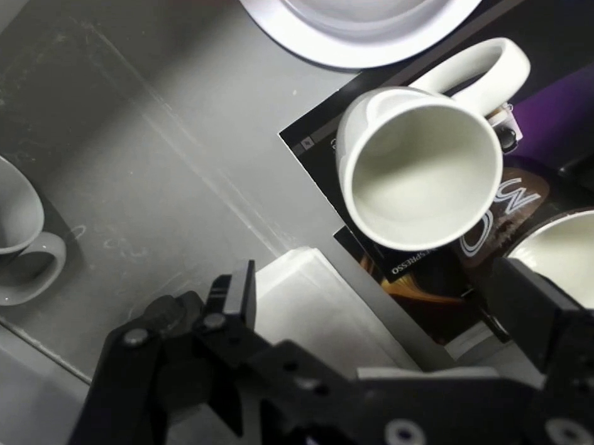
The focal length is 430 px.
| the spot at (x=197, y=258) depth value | 33 cm |
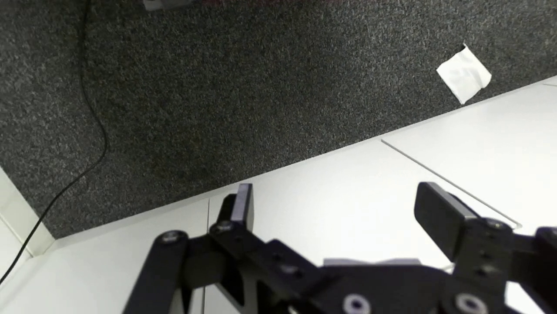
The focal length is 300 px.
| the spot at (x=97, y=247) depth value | 93 cm |
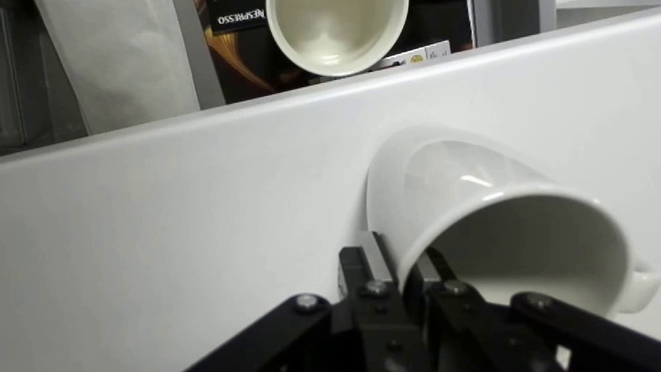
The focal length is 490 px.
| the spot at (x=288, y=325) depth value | 11 cm |
